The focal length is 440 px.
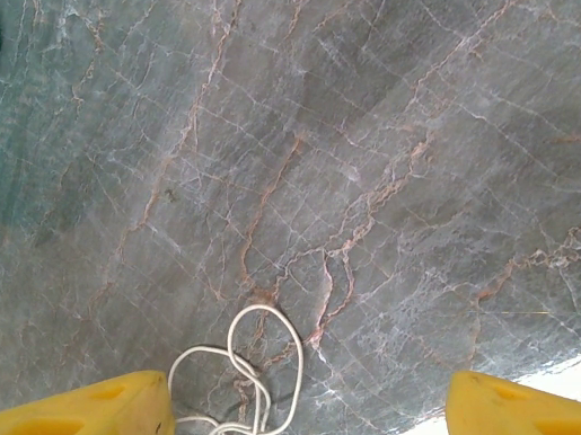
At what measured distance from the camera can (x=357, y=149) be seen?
0.154 meters

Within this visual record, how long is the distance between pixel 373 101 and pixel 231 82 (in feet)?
0.194

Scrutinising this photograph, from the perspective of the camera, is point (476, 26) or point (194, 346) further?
point (194, 346)

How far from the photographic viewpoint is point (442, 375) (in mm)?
151

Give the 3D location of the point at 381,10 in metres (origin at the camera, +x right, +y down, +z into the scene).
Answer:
(0.030, -0.067, 0.143)

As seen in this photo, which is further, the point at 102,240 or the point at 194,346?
the point at 102,240

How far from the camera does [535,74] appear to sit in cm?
12.4

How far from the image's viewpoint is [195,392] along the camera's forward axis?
0.693 ft

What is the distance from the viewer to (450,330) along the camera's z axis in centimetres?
14.7

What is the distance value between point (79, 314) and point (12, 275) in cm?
6.2

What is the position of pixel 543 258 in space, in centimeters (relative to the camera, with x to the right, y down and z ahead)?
(7.7, 1.2, 13.0)

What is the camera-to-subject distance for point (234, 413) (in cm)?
20.1

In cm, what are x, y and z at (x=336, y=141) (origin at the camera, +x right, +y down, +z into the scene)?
(1.7, -2.7, 15.7)

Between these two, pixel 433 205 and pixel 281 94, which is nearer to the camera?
pixel 433 205

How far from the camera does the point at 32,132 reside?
24.1cm

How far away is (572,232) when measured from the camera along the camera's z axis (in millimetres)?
125

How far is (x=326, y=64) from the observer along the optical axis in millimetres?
155

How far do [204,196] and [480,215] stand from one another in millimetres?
110

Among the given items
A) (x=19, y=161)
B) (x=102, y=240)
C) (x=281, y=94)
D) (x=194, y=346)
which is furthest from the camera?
(x=19, y=161)

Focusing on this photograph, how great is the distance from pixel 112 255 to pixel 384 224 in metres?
0.143

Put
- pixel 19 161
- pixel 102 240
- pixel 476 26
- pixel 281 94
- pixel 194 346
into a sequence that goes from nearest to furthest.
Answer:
pixel 476 26 < pixel 281 94 < pixel 194 346 < pixel 102 240 < pixel 19 161

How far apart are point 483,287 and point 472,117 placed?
54mm

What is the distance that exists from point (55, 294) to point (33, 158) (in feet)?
0.254
